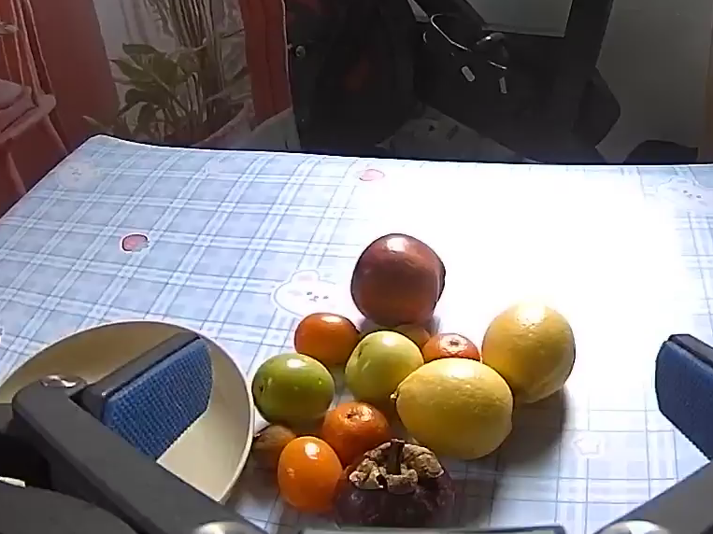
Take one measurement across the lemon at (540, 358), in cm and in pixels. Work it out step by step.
Real size ≈ 5.5 cm
Opposite edges: (500, 312), (563, 384)
Size in pixels = sqrt((563 - 500)^2 + (384 - 312)^2) = 96 px
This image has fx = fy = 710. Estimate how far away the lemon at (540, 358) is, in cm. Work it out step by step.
Depth = focal length * real size / size in pixels = 710 * 5.5 / 96 = 40.7 cm
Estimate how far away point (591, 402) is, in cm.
40.2
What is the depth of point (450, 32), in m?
1.16
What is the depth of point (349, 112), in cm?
143.8
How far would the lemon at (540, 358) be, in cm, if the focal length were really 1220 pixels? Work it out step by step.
Depth = focal length * real size / size in pixels = 1220 * 5.5 / 96 = 69.9 cm
